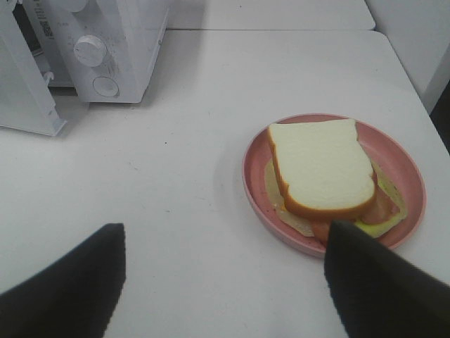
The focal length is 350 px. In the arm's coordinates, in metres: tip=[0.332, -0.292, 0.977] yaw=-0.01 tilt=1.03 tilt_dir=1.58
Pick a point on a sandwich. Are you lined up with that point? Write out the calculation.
Sandwich: at (322, 169)
Spot straight below the gripper: below the image
Offset right in the image ≈ 0.108 m
Offset up in the image ≈ 0.175 m
Image right, in the arm's axes = (cos(yaw), sin(yaw)) = (cos(-0.01), sin(-0.01)) = (1.000, -0.010)
Image up, in the arm's axes = (-sin(yaw), cos(yaw)) = (0.010, 1.000)
Move = offset right * image right + offset up * image up = 0.108 * (1.000, -0.010) + 0.175 * (0.010, 1.000) = (0.110, 0.174) m
New position = tip + move = (0.332, -0.292) + (0.110, 0.174) = (0.442, -0.118) m
Distance to move = sqrt(0.110^2 + 0.174^2) = 0.206 m
Lined up (within 0.02 m)? 0.206 >= 0.02, so no
